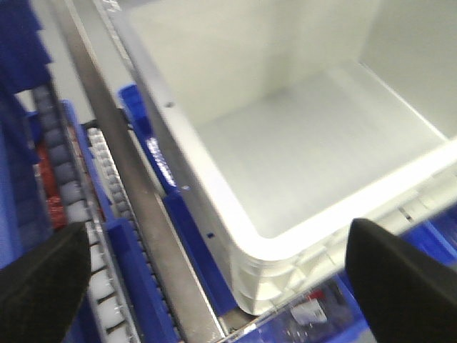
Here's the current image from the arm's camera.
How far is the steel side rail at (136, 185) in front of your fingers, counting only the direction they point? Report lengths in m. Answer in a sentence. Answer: Along the tool axis, the steel side rail at (136, 185) sits beyond the tool tip by 0.319 m.
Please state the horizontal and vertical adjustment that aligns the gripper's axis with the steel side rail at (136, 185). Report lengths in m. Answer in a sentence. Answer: To center the steel side rail at (136, 185) on the tool axis, the gripper moves 0.105 m to the left and 0.135 m down.
